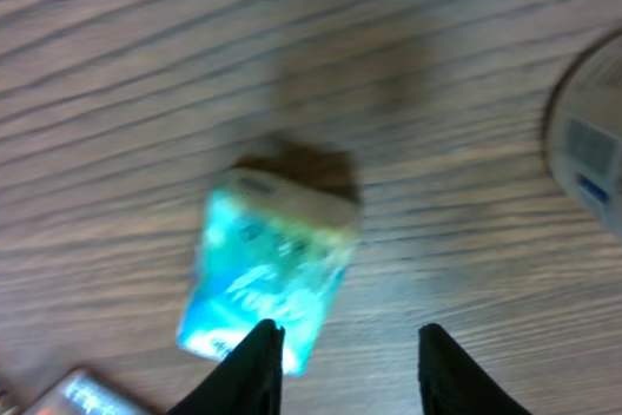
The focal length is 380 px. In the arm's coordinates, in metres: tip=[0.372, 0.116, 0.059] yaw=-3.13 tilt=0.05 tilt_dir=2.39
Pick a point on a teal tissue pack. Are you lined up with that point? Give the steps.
Teal tissue pack: at (282, 226)
Spot straight below the gripper: (356, 244)
Gap right in the picture ≈ -0.025 m
Gap up in the picture ≈ 0.008 m
Picture right, in the arm's axes = (cos(yaw), sin(yaw)) = (cos(-3.13), sin(-3.13)) = (-1.000, -0.012)
Picture up, in the arm's axes = (-sin(yaw), cos(yaw)) = (0.012, -1.000)
Move = gap right * picture right + gap up * picture up = -0.025 * (-1.000, -0.012) + 0.008 * (0.012, -1.000) = (0.025, -0.008) m
Target = tip + move = (0.372, 0.116) + (0.025, -0.008) = (0.397, 0.108) m
Length of the move = sqrt(0.025^2 + (-0.008)^2) = 0.026 m
Lined up (within 0.02 m)? 0.026 >= 0.02, so no
